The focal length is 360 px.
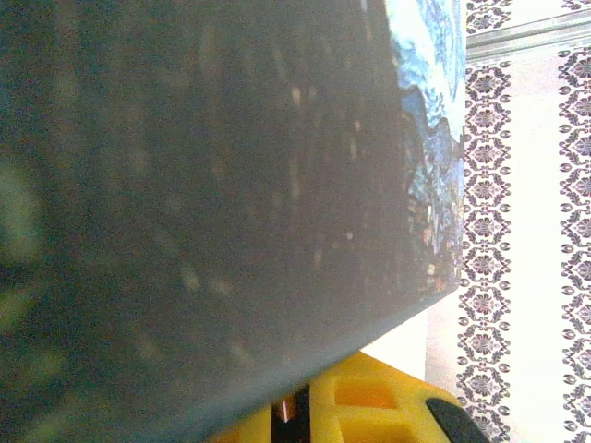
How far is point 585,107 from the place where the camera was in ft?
1.732

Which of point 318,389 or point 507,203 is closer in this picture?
point 318,389

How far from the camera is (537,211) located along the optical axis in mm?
537

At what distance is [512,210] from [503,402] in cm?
28.3

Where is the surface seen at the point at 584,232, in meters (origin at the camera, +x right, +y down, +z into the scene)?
(0.416, 0.011, 0.506)

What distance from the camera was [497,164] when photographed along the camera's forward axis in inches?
22.56

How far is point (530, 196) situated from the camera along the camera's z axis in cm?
54.5

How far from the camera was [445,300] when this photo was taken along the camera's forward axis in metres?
0.579

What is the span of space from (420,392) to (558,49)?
695mm

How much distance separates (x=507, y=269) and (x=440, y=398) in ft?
1.864

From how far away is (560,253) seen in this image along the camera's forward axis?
51.6 centimetres

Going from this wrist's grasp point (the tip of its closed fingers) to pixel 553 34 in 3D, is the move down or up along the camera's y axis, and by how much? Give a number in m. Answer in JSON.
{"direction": "up", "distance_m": 0.324}

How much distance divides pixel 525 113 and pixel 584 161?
0.109 m

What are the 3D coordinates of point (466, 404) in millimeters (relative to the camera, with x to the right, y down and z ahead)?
(267, 271, 541)

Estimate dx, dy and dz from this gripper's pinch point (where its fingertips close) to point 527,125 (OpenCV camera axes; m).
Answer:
(0.371, -0.190, 0.467)

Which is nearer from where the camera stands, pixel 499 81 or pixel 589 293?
pixel 589 293

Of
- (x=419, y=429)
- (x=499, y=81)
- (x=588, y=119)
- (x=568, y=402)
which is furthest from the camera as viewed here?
(x=499, y=81)

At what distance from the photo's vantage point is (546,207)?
0.533m

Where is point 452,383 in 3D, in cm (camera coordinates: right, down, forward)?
(25.2, 24.5, 55.4)

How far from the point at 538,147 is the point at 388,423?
630 millimetres

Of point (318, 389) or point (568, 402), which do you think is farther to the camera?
point (568, 402)

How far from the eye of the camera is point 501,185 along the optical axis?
565 mm

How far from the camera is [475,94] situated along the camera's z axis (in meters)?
0.605

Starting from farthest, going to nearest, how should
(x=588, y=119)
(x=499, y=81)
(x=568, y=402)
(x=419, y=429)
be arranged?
(x=499, y=81) → (x=588, y=119) → (x=568, y=402) → (x=419, y=429)

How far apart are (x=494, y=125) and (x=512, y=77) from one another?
8.4cm

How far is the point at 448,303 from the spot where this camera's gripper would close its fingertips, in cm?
55.2

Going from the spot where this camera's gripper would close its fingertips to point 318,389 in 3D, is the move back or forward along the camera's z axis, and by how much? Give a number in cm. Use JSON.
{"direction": "back", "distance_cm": 2.8}
